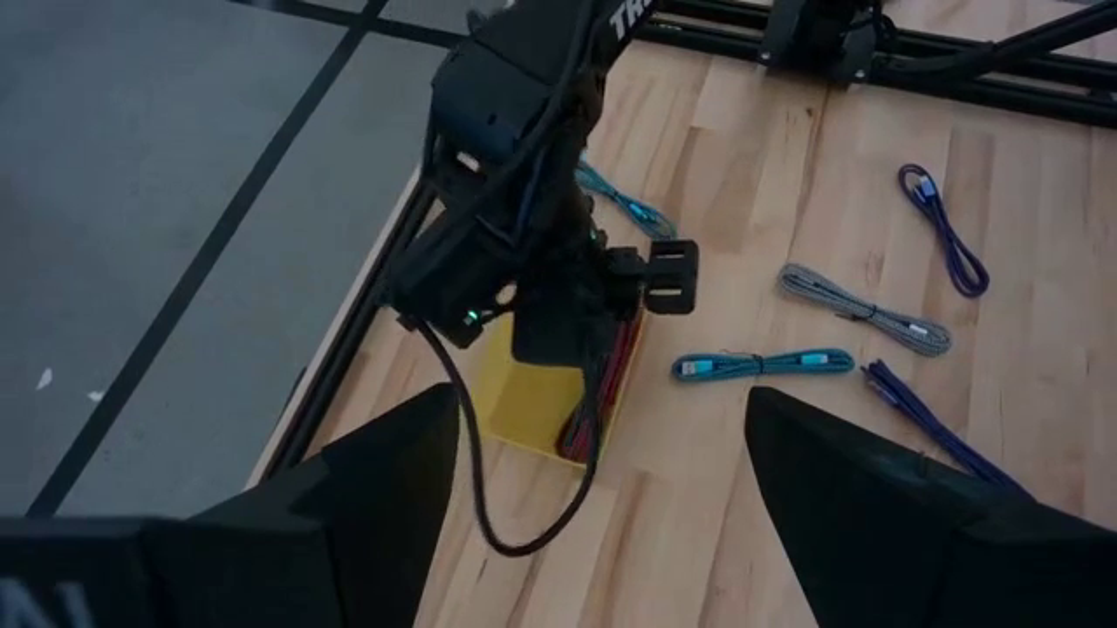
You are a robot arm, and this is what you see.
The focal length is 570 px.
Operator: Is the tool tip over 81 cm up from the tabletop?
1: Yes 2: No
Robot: 2: No
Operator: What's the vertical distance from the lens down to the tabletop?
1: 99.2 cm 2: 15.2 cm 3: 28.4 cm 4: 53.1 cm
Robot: 4: 53.1 cm
